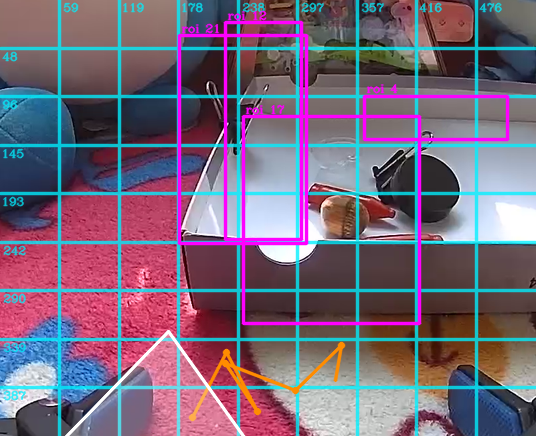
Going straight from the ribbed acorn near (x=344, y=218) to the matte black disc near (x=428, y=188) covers 4.8 cm.
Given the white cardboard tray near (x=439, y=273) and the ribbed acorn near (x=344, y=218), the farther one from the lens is the ribbed acorn.
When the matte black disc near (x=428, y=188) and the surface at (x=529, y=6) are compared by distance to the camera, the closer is the matte black disc near (x=428, y=188).
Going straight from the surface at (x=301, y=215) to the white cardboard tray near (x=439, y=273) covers 9.1 cm.
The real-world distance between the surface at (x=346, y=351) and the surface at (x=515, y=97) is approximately 28.1 cm.
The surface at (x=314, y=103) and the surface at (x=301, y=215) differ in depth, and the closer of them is the surface at (x=301, y=215).
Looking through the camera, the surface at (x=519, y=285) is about 17.1 cm away.
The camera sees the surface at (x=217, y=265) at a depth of 17.9 cm.
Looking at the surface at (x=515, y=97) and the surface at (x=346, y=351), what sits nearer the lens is the surface at (x=346, y=351).
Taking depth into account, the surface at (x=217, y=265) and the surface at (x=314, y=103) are 22.4 cm apart.
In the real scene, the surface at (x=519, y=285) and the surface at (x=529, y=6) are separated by 27.0 cm, point to point.
